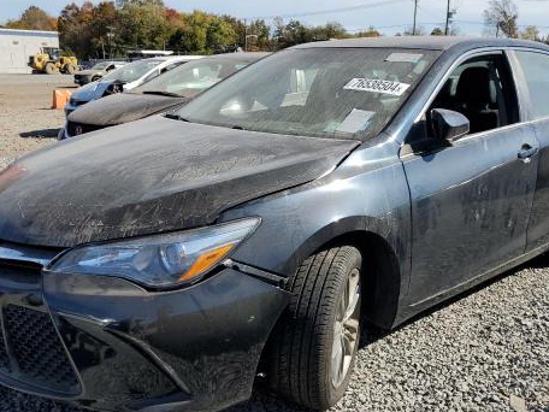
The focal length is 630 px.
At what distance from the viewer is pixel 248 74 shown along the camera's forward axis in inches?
164

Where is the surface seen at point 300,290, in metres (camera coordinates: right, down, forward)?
(0.10, 0.34, 2.46)

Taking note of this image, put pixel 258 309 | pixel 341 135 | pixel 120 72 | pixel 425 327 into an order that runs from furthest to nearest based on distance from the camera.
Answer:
1. pixel 120 72
2. pixel 425 327
3. pixel 341 135
4. pixel 258 309

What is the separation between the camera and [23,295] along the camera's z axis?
2.28 metres

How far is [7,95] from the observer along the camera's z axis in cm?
2623

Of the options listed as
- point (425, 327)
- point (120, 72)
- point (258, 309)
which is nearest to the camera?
point (258, 309)

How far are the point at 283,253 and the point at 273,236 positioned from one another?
0.25 feet

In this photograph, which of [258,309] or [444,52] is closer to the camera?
[258,309]

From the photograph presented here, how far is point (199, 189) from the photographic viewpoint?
8.05 feet

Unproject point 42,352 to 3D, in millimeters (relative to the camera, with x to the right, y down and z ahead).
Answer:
(-856, 541, 2323)

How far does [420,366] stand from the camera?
3165 millimetres

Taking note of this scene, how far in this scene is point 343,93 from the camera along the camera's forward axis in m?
3.39

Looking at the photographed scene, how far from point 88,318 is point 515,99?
113 inches

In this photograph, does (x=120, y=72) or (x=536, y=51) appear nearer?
(x=536, y=51)

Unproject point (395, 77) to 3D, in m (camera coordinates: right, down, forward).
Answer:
(0.64, -0.68, 3.35)

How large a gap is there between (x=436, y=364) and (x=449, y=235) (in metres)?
0.68

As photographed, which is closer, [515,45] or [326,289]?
[326,289]

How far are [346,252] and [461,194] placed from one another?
2.89 feet

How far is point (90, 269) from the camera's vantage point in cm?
224

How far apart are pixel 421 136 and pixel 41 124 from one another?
40.4ft

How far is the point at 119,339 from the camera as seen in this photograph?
2181 mm

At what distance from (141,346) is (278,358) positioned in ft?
1.93

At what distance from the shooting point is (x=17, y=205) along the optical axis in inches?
103
